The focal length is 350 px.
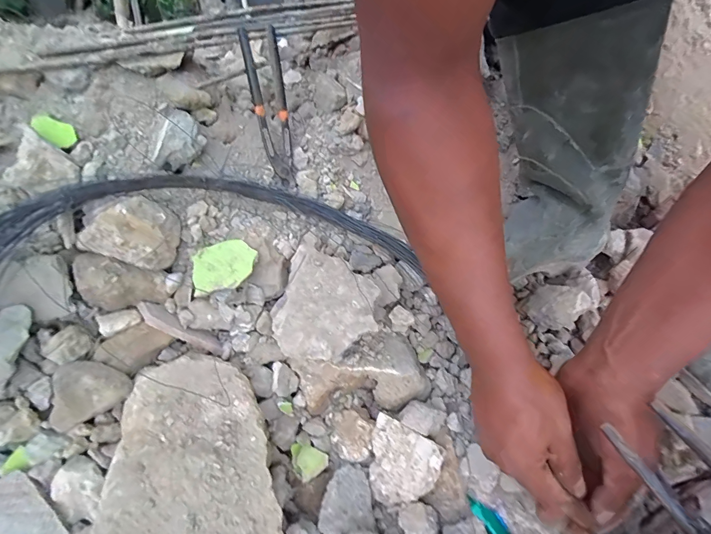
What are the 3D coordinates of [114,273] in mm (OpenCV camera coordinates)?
(-252, 7, 367)

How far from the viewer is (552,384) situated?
287 millimetres

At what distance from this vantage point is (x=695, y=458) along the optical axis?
354 mm

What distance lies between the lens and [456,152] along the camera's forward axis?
0.250 metres

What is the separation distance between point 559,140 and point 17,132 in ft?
1.994

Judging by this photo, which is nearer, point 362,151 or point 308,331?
point 308,331

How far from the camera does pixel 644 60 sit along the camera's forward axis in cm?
33.6

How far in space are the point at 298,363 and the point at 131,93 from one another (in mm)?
401

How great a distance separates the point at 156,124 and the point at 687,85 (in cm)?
83.4

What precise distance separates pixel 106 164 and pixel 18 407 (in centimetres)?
26.8

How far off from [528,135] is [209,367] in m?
0.438

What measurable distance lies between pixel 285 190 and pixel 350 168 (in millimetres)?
102

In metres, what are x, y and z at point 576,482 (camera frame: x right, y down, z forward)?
(0.179, 0.175, 0.285)

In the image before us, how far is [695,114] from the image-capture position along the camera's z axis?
584 millimetres

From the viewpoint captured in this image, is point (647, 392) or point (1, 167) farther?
point (1, 167)

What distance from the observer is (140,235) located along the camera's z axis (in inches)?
14.74

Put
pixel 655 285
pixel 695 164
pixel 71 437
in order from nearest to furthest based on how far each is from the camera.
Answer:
1. pixel 655 285
2. pixel 71 437
3. pixel 695 164

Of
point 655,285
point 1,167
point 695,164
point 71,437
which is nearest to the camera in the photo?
point 655,285

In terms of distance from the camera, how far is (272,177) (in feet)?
1.653

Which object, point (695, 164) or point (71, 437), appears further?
point (695, 164)

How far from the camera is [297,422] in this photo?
39.8cm

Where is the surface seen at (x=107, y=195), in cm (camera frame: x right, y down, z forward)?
(-25.8, -7.4, 36.6)

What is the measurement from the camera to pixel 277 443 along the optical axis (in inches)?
15.45
